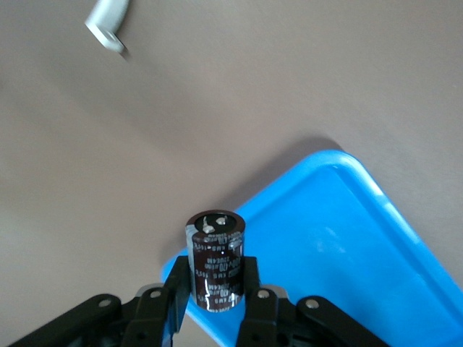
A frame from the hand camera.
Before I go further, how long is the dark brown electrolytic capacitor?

0.053 m

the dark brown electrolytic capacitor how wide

0.027 m

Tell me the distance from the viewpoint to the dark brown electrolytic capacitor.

0.134 m

